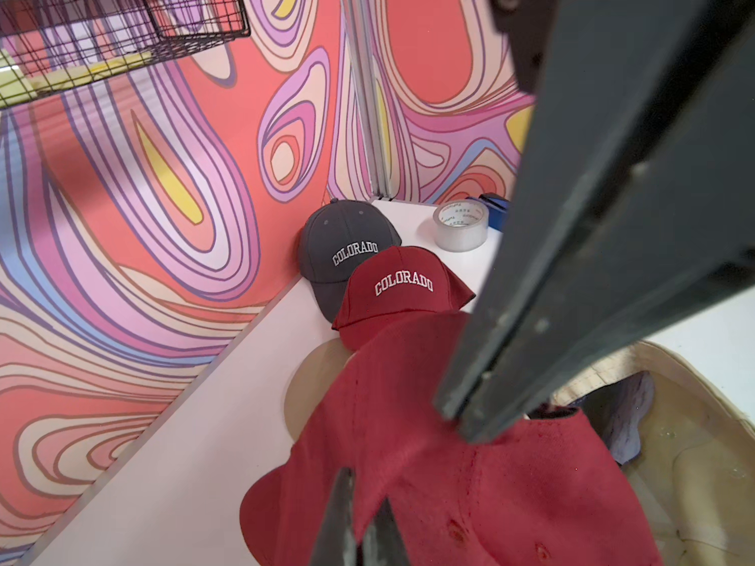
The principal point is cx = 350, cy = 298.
**where is the tape roll relative to the camera? answer as x, y, z in cm, using x right, y down, z forward.**
19.5, -14.0, 63.4

